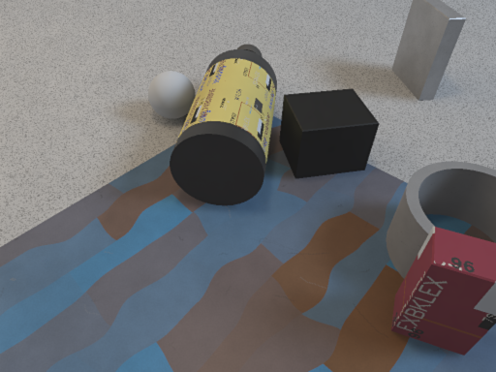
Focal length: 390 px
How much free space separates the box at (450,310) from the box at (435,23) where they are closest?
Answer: 26 cm.
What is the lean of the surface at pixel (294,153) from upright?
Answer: 1°.
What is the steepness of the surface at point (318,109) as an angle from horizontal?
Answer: 0°.
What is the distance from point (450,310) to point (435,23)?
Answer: 30 cm.
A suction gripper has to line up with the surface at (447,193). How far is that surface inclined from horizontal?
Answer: 90°.
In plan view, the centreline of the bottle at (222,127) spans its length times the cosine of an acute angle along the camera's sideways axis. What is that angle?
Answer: 83°.
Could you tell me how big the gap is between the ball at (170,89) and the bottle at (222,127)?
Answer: 1 cm.
